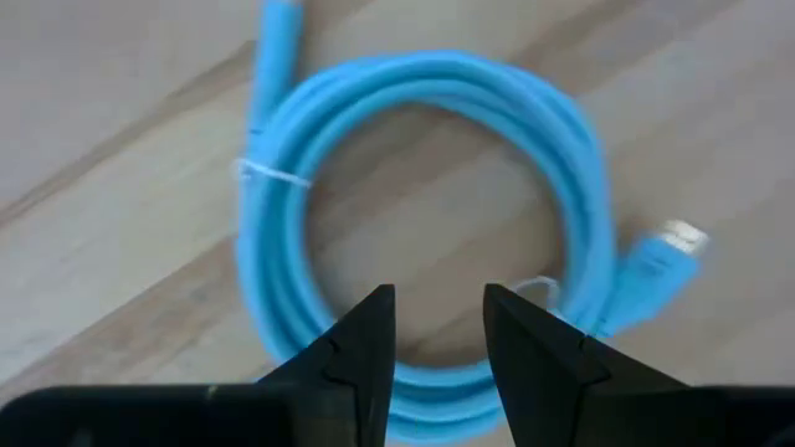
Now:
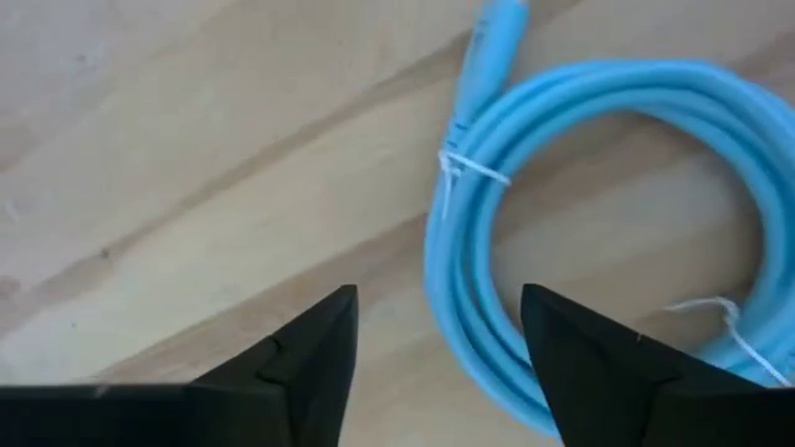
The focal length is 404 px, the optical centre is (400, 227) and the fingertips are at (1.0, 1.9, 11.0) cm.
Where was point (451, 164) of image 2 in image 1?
[244, 171]
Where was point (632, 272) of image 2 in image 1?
[460, 264]
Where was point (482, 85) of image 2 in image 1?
[266, 86]
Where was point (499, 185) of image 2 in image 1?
[299, 189]
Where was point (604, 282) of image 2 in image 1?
[436, 277]
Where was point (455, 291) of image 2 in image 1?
[275, 307]
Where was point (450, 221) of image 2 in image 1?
[253, 232]
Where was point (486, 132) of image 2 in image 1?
[275, 135]
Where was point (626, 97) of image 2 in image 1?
[403, 90]
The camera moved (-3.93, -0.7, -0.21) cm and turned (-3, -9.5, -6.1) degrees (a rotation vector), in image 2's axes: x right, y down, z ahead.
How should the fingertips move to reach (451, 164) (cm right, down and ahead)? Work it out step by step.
Same point in image 1: (244, 171)
Lens distortion: small
Corrected for the turn = (244, 171) rotated by (3, 9.5, 6.1) degrees = (323, 140)
Parallax in x = 323 - 451 = -128 px
Pixels from centre = 323 - 400 = -77 px
Depth = (focal length × move right - pixels from centre × move ahead) / parallax = (404 × (-3.93) - (-77) × (-0.21)) / (-128) = (-1587.72 - 16.17) / (-128) = -1603.89 / (-128) = 12.5 cm
Right of the camera = (x - centre x) × depth / focal length = (451 - 400) × 12.5 / 404 = 1.6 cm
Down from the camera = (y - centre y) × depth / focal length = (164 - 227) × 12.5 / 404 = -1.9 cm
From the fingertips = (right, down, depth) - fingertips = (1.6, -1.9, 12.5) - (1.0, 1.9, 11.0) = (0.6, -3.8, 1.5) cm
Between the fingers? no
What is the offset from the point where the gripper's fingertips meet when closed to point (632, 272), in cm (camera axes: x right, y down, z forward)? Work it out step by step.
Same point in image 1: (460, 264)
Lens distortion: small
Corrected for the turn = (460, 264) rotated by (3, 9.5, 6.1) degrees = (527, 254)
Parallax in x = 527 - 632 = -105 px
Pixels from centre = 527 - 400 = 127 px
Depth = (focal length × move right - pixels from centre × move ahead) / parallax = (404 × (-3.93) - 127 × (-0.21)) / (-105) = (-1587.72 - (-26.67)) / (-105) = -1561.05 / (-105) = 14.9 cm
Right of the camera = (x - centre x) × depth / focal length = (632 - 400) × 14.9 / 404 = 8.6 cm
Down from the camera = (y - centre y) × depth / focal length = (272 - 227) × 14.9 / 404 = 1.7 cm
From the fingertips = (right, down, depth) - fingertips = (8.6, 1.7, 14.9) - (1.0, 1.9, 11.0) = (7.6, -0.2, 3.9) cm
Between the fingers? no
